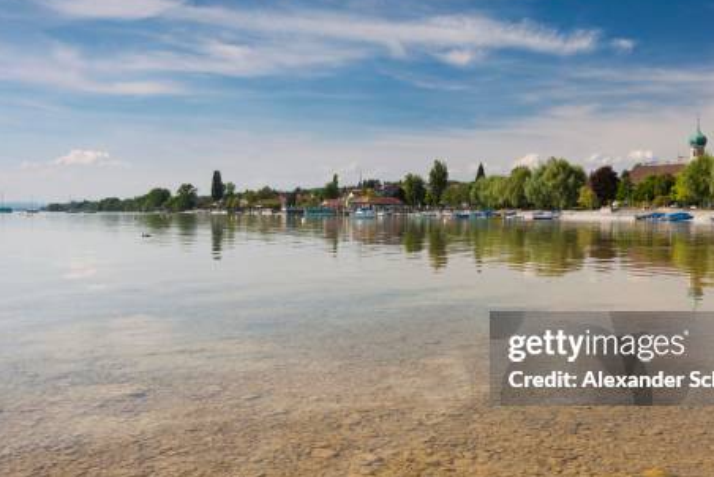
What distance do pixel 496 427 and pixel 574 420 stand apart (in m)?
1.32

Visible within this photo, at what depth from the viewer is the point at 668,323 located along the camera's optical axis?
18083 mm

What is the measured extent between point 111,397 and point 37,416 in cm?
135

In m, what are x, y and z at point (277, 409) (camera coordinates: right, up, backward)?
(-1.35, -2.94, -11.11)

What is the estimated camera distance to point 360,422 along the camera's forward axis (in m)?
10.4

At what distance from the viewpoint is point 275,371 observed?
45.1 feet

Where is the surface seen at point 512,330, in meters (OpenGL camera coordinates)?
(4.31, -2.57, -17.53)

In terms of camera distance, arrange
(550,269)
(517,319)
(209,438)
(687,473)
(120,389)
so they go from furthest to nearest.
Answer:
(550,269) → (517,319) → (120,389) → (209,438) → (687,473)

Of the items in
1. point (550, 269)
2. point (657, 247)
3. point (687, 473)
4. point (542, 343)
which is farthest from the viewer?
point (657, 247)

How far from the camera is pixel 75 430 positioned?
10.3 metres

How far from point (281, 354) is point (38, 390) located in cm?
503

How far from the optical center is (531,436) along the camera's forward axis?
950 centimetres

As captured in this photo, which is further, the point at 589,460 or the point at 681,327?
the point at 681,327

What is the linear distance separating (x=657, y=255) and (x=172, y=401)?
40671 mm

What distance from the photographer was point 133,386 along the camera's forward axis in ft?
42.4

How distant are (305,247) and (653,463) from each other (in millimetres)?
51001

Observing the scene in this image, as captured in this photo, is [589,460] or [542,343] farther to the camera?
[542,343]

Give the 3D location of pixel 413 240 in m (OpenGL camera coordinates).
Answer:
(6.06, -0.29, -68.75)

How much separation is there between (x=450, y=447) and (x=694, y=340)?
9416 millimetres

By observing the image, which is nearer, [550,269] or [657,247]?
[550,269]

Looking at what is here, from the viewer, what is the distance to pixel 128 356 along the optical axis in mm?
15504

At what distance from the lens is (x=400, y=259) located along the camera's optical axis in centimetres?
4282

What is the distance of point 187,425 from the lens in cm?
1044
